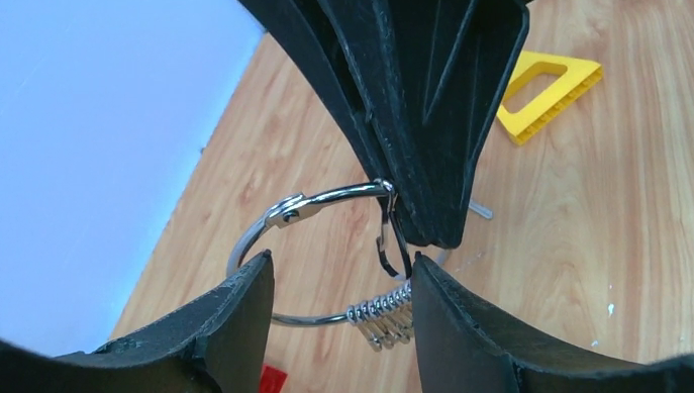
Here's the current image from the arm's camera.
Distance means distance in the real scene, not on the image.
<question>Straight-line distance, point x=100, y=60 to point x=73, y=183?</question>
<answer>0.177 m</answer>
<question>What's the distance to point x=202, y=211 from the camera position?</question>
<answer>0.611 m</answer>
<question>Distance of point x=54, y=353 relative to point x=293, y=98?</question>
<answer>0.459 m</answer>
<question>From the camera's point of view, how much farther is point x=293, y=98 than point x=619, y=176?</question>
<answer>0.316 m</answer>
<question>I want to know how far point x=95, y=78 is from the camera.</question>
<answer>0.598 m</answer>
